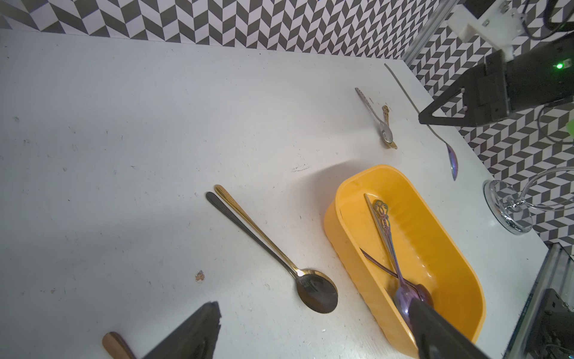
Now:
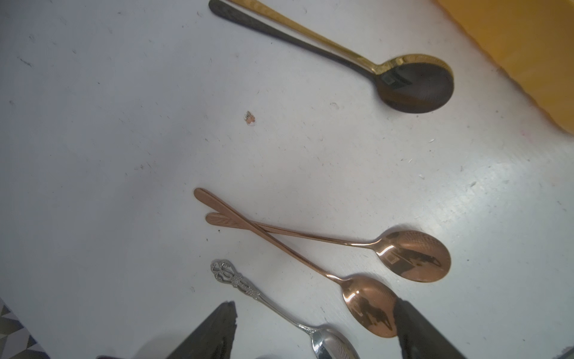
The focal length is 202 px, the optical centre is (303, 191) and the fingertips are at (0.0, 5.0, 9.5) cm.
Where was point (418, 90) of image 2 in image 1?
[319, 297]
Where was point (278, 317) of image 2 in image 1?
out of view
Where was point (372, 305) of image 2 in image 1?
out of view
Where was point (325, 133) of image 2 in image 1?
[254, 306]
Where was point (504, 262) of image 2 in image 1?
out of view
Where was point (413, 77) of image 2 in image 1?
[318, 288]
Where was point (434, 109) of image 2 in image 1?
[327, 313]
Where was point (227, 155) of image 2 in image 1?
[163, 303]
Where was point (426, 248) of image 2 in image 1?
out of view
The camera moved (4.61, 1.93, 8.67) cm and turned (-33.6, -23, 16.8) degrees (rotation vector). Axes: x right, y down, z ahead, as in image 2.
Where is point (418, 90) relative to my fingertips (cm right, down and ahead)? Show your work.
In image 1: (319, 297)
Lens distortion: small, but non-square pixels can throw off triangulation
Depth ~ 15.6 cm
Right of the camera ~ 8.9 cm
Down from the camera ~ -7.4 cm
Offset = (right, down, depth) - fingertips = (8.9, -7.4, 15.6) - (0.0, 5.0, 9.5) = (8.9, -12.4, 6.1) cm
Between the fingers? no
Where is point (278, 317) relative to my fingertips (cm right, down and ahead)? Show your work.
In image 1: out of view, so can't triangulate
Depth ~ 19.5 cm
Right of the camera ~ -2.4 cm
Down from the camera ~ 11.4 cm
Offset = (right, down, depth) - fingertips = (-2.4, 11.4, 19.5) - (0.0, 5.0, 9.5) = (-2.4, 6.4, 10.0) cm
Between the fingers? no
